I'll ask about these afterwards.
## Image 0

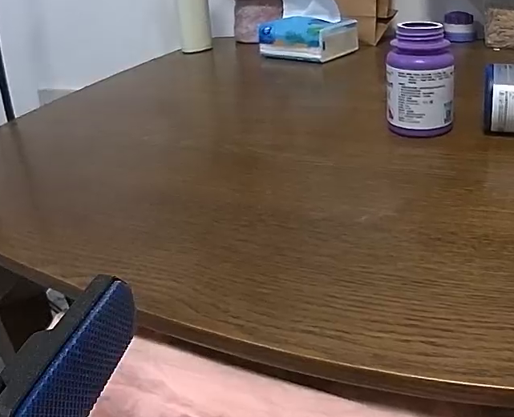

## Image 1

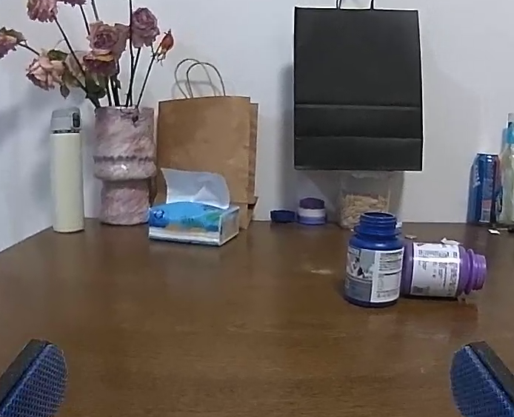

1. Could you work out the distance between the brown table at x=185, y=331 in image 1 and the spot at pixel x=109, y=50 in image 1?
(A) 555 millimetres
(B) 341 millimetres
A
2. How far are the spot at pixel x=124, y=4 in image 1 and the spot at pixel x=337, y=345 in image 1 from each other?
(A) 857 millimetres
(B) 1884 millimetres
A
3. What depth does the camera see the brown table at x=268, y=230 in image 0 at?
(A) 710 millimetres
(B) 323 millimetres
B
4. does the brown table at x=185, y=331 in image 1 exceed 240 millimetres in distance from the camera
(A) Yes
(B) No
A
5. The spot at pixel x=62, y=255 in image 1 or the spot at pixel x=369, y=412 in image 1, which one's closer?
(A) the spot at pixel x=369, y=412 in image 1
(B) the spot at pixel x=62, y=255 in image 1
A
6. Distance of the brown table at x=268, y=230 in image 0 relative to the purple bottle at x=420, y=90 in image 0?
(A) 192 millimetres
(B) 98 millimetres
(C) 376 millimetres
A
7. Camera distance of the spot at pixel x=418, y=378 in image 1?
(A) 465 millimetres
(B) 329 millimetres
B
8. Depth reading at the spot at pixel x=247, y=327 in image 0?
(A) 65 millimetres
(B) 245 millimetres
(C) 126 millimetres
B
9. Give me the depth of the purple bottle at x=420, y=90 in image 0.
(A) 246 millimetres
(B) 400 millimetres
B
